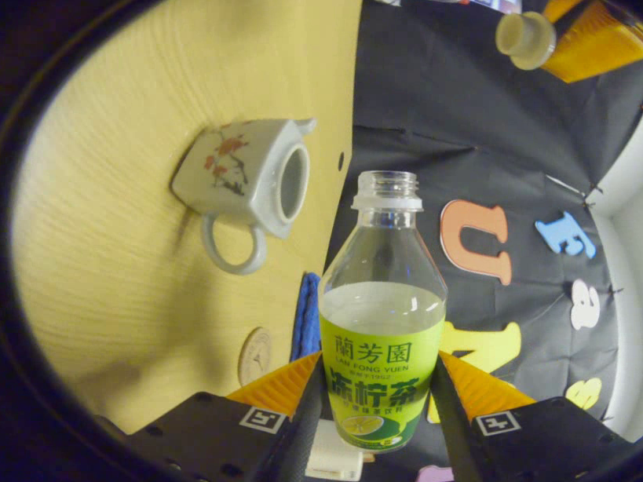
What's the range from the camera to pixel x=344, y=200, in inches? about 32.3 in
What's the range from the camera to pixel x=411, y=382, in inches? about 3.9 in
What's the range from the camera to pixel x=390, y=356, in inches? about 3.8 in
